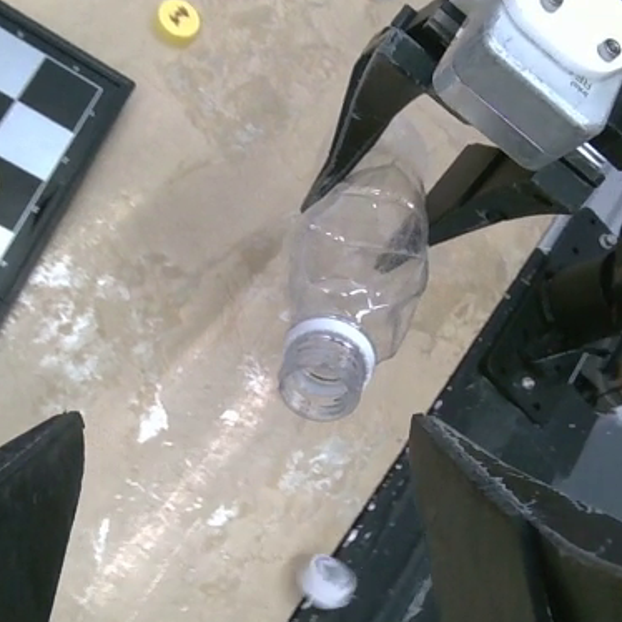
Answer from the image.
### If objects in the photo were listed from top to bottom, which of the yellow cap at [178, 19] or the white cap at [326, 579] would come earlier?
the yellow cap

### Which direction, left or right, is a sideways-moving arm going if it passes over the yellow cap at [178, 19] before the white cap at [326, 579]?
right

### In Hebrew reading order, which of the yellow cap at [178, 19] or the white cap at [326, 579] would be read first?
the white cap

